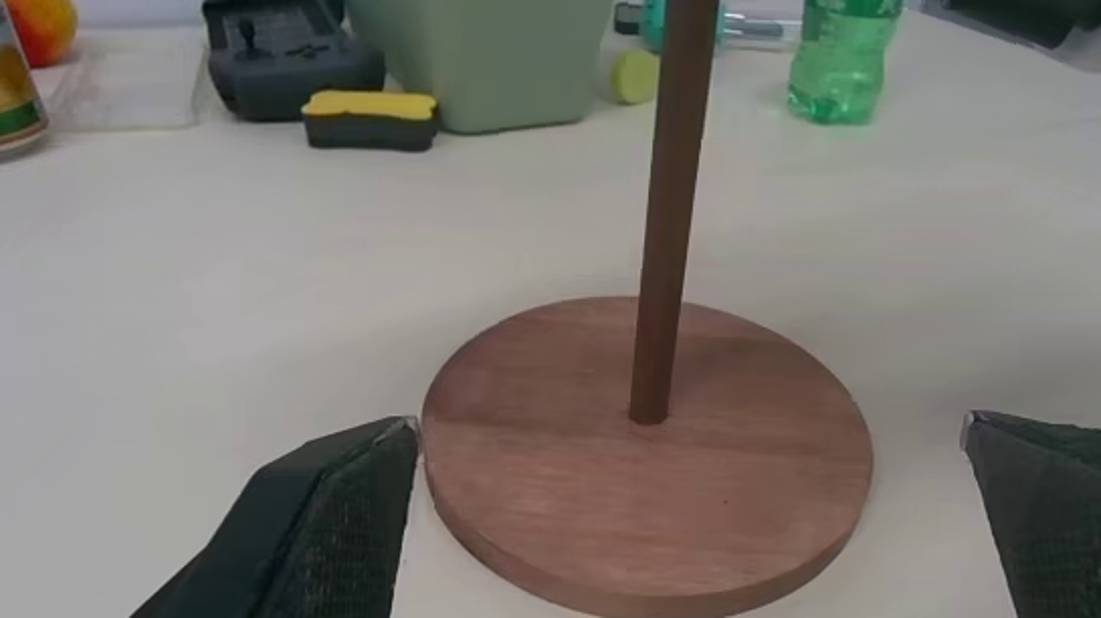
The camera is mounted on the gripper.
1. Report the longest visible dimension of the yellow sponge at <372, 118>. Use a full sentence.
Judging from the image, the yellow sponge at <372, 118> is about 2.8 inches long.
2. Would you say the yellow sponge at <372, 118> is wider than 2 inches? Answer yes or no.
no
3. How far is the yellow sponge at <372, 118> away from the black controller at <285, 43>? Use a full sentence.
A string stretched from the yellow sponge at <372, 118> to the black controller at <285, 43> would measure 3.9 inches.
